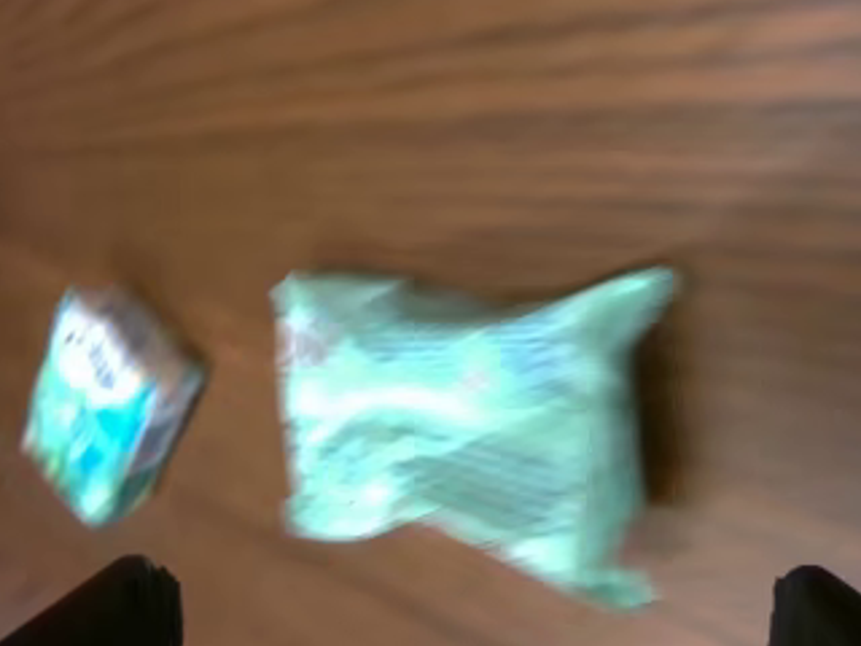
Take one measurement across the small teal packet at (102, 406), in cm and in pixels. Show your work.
Real size ≈ 5.4 cm
Edges: (39, 375), (173, 442)
Size in the image = sqrt((173 - 39)^2 + (442 - 375)^2) = 150 px
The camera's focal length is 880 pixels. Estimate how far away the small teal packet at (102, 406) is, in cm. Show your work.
Depth = focal length * real size / size in the image = 880 * 5.4 / 150 = 31.7 cm
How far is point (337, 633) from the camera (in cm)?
29.6
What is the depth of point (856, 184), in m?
0.179
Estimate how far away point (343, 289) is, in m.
0.245
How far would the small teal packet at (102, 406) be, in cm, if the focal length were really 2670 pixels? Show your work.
Depth = focal length * real size / size in the image = 2670 * 5.4 / 150 = 96.1 cm
